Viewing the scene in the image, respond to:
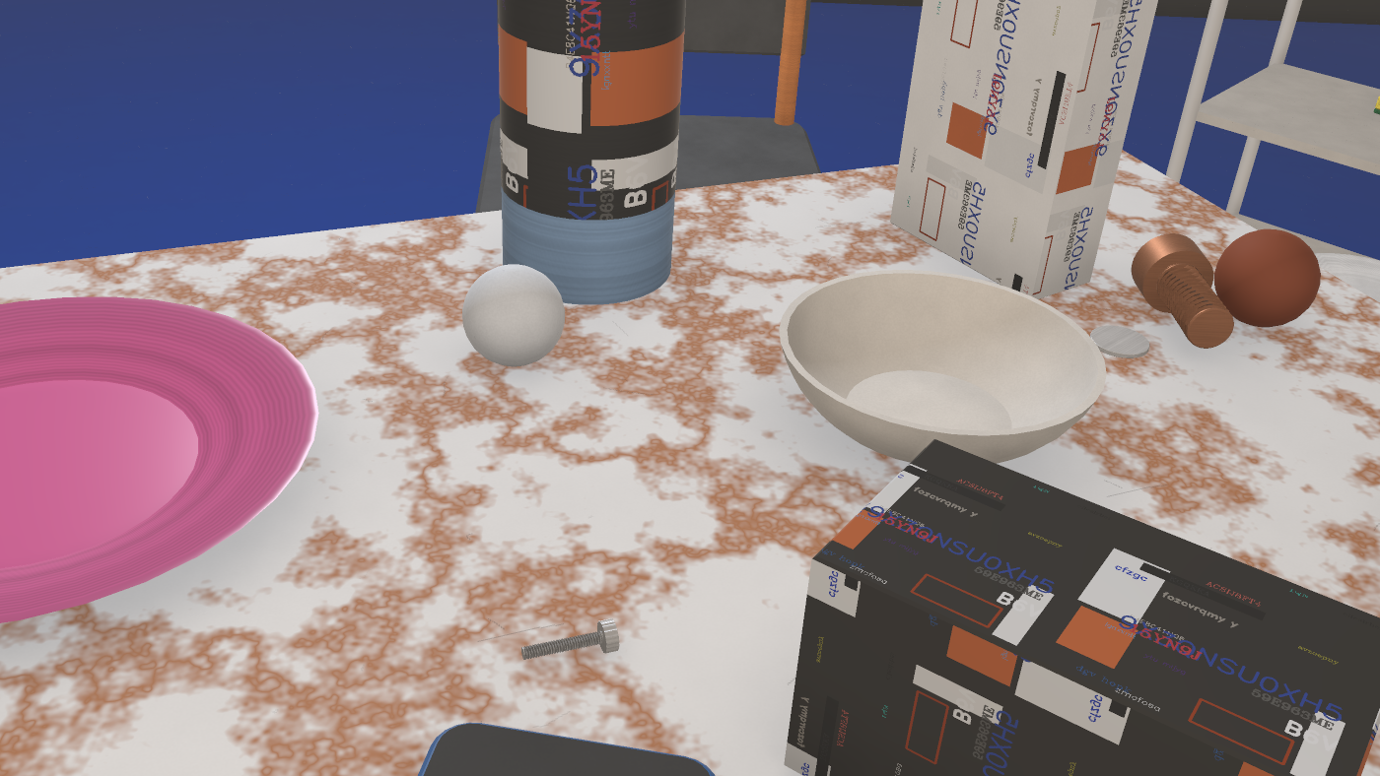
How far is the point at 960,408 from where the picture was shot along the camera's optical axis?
20.43 inches

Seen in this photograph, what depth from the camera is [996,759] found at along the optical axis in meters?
0.320

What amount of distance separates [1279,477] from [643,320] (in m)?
0.256

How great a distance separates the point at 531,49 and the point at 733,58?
122.92 inches

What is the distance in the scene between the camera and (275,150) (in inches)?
113.12

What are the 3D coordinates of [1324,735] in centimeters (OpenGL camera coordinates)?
(13.5, -7.4, -28.7)

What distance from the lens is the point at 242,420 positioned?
473mm

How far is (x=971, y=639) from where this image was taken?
309mm

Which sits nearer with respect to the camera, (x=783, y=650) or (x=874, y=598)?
(x=874, y=598)

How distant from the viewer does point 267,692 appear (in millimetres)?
379

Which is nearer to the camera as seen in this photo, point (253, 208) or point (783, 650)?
point (783, 650)

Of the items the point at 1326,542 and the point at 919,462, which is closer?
the point at 919,462

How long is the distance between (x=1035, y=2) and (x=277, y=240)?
13.68 inches

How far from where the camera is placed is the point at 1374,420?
536mm

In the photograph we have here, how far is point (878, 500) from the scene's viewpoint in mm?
348

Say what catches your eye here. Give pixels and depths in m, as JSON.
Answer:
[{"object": "ball", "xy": [514, 315], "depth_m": 0.508}]

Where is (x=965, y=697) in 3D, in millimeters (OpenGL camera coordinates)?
(65, -73, -318)

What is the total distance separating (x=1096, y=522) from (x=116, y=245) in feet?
7.965
